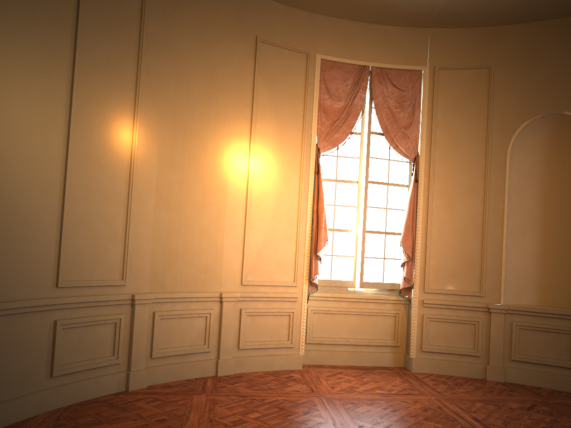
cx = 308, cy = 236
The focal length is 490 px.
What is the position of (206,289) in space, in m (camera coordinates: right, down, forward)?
(-1.08, 0.56, 5.24)

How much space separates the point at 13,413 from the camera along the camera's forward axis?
3.57m

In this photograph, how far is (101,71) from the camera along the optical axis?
168 inches

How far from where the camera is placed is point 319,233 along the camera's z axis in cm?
578

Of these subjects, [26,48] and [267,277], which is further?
[267,277]

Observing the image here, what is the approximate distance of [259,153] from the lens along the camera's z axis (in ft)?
18.4

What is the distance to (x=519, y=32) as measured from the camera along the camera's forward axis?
593 centimetres

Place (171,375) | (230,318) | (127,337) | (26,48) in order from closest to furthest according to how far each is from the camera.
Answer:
(26,48)
(127,337)
(171,375)
(230,318)

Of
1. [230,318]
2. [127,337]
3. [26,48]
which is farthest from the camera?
[230,318]

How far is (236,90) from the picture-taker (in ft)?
17.9

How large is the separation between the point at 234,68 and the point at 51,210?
2.58 m

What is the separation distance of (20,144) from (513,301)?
541 centimetres

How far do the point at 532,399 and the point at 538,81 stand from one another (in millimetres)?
3601

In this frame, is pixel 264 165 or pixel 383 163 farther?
pixel 383 163

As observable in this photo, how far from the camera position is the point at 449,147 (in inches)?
239

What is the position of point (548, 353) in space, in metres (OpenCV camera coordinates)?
(2.71, 1.32, 5.59)

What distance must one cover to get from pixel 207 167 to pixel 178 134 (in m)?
0.46

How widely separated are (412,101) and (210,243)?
304 cm

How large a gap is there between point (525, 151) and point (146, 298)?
4752 mm

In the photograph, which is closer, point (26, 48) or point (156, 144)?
point (26, 48)

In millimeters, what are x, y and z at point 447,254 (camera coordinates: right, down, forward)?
(1694, 221, 6020)

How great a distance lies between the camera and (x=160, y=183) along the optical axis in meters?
4.84

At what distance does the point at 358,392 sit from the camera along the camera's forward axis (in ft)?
16.2
